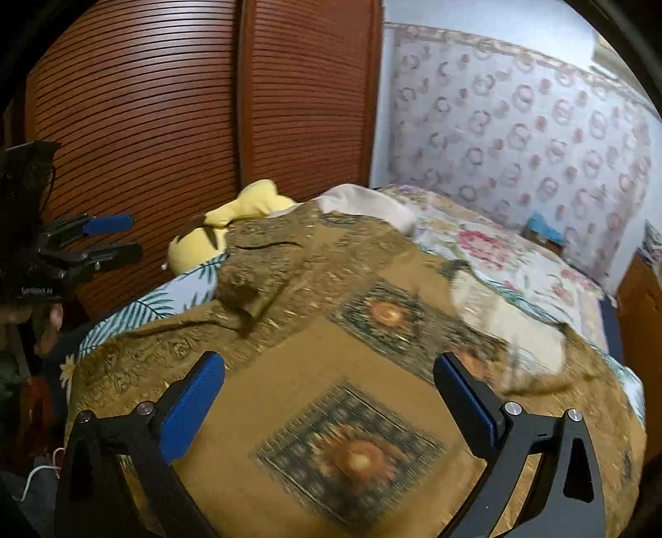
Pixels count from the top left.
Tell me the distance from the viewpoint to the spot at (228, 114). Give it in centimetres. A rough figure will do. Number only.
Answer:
67
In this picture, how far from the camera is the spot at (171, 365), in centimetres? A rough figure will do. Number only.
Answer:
22
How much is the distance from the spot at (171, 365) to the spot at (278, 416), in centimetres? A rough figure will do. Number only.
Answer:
12
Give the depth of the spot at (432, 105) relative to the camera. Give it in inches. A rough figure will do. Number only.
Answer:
60
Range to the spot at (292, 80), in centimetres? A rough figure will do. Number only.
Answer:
78
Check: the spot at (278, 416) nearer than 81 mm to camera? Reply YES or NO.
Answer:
NO
